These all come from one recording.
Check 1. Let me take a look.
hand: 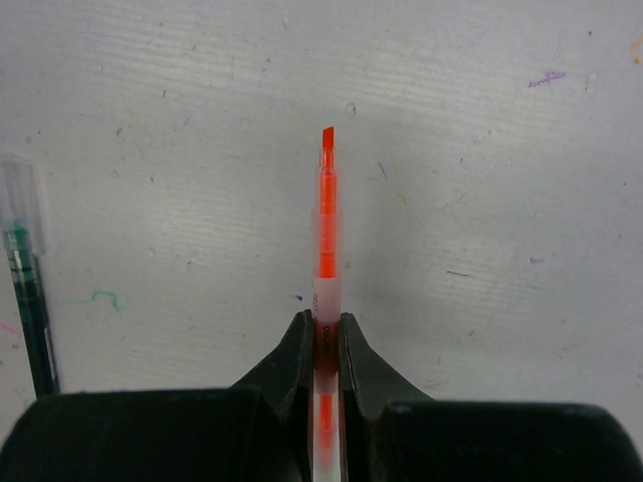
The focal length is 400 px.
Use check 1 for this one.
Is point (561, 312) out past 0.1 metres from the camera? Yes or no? yes
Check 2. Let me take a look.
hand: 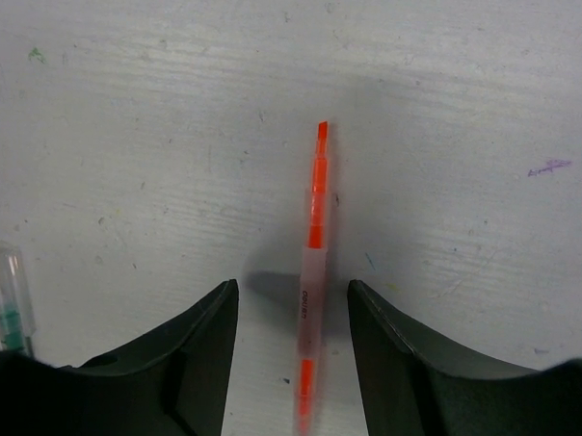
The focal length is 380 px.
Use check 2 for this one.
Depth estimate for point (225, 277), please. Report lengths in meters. approx. 0.160 metres
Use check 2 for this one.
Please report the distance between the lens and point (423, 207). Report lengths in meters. approx. 0.139 metres
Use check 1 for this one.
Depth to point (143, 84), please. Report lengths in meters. approx. 0.164 metres
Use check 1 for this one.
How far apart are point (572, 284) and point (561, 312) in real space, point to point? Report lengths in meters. approx. 0.014 metres
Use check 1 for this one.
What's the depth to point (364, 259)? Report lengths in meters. approx. 0.175 metres
